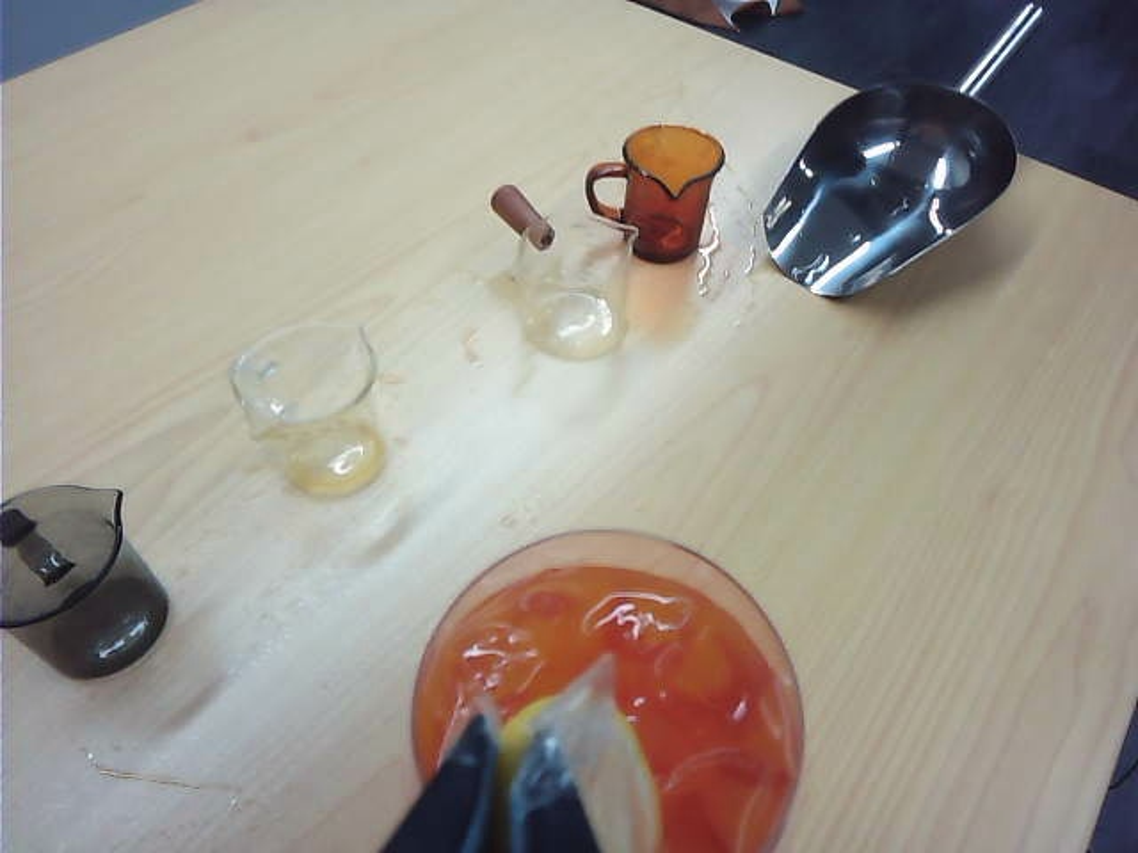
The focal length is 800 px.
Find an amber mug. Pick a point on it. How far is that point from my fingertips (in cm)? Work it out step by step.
Where the fingertips would meet: at (505, 752), depth ≈ 9.5 cm
Amber mug: at (673, 160), depth ≈ 47.7 cm
Ahead = object depth - fingertip depth = 47.7 - 9.5 = 38.2 cm
Right of the fingertips ≈ 6.2 cm
Down from the fingertips ≈ -19.6 cm
Straight-line distance = √(ahead² + right² + down²) = √(38.2² + 6.2² + (-19.6)²) = 43.4 cm
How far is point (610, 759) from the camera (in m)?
0.122
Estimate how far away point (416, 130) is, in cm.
57.5
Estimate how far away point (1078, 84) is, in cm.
210.9
